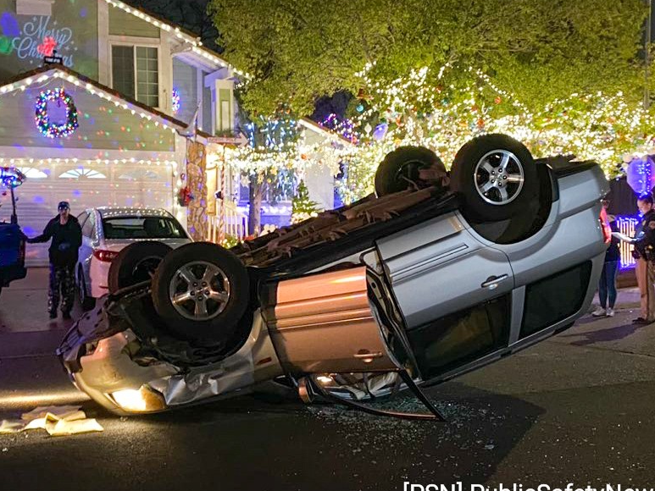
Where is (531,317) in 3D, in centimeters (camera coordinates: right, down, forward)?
(153, 54, 661)

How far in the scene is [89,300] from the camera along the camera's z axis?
13.7 m

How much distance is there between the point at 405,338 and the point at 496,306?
0.76 m

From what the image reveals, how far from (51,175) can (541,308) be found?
627 inches

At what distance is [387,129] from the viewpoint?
17.9 metres

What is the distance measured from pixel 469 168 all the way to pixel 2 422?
395 centimetres

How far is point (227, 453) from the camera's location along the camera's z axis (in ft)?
19.3

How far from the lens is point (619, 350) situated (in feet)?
31.6

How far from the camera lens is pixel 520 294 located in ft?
21.1

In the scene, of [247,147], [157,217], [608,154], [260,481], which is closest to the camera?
[260,481]

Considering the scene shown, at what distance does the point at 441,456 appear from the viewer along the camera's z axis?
5.78 metres

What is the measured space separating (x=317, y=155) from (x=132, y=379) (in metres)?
18.4

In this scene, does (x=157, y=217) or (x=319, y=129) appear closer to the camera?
(x=157, y=217)

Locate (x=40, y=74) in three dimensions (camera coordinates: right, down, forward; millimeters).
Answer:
(-6197, -3683, 19047)

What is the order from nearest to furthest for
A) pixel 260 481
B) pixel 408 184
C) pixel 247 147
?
pixel 260 481 → pixel 408 184 → pixel 247 147

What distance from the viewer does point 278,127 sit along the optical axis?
2512cm

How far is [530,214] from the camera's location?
21.2ft

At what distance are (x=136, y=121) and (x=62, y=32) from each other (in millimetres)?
3346

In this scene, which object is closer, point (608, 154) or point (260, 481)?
point (260, 481)

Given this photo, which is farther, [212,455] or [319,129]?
[319,129]

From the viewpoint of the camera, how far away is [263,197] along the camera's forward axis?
26568 mm

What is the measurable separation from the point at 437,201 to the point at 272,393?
7.10 feet

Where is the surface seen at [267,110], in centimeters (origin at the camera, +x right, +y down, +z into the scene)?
(-142, -319, 2082)
